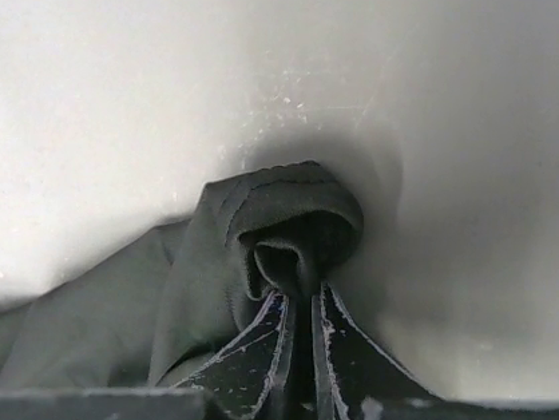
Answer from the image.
* **distance camera to the point at <416, 177> (meters):** 0.119
* **the point at <520, 110> vs the point at <228, 397> nearer camera:** point at <228, 397>
* **the point at <228, 397> / the point at <356, 80> distance (meters):** 0.075
* **line length the point at <162, 276> to the point at <416, 177> (meters):** 0.091
